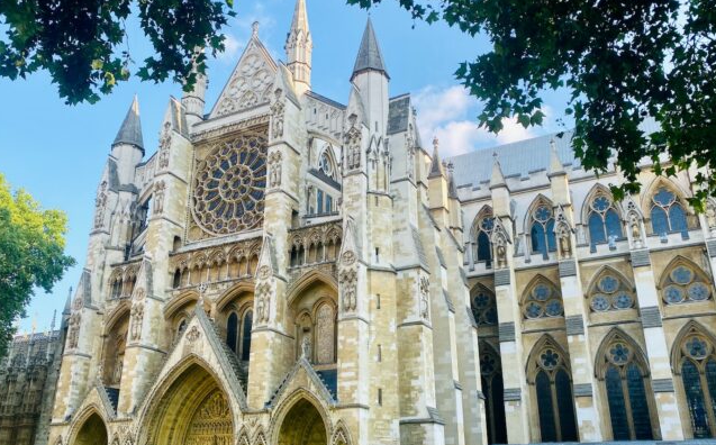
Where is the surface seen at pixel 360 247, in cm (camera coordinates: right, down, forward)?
(7, 82, 2030)

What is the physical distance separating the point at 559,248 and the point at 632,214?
3.31m

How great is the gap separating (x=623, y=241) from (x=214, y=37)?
2304 cm

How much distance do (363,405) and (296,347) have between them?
4.10 metres

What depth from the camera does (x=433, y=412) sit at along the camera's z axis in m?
19.2

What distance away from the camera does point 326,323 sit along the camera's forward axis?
21519 millimetres

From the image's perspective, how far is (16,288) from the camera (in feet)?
89.6

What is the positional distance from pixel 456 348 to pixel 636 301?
8.36m

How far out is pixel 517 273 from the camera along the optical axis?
29297 mm

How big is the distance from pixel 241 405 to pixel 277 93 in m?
11.7

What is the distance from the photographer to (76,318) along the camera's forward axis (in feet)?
81.3

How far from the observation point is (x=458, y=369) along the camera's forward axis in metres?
23.6

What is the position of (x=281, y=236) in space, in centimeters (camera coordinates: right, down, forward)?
(-269, 50, 2217)

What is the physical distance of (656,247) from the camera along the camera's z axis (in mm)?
26836

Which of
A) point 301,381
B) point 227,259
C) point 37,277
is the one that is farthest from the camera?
point 37,277

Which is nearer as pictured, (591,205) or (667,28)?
(667,28)

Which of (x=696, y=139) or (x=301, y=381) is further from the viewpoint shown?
(x=301, y=381)

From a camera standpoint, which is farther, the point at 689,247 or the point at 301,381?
the point at 689,247

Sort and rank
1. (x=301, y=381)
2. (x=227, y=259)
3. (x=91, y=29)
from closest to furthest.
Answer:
(x=91, y=29)
(x=301, y=381)
(x=227, y=259)

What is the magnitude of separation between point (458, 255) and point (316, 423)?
9124 mm

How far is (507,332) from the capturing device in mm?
26676

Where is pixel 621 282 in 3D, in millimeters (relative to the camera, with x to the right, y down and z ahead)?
(11264, 2582, 27150)

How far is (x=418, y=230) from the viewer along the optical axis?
22.8 metres
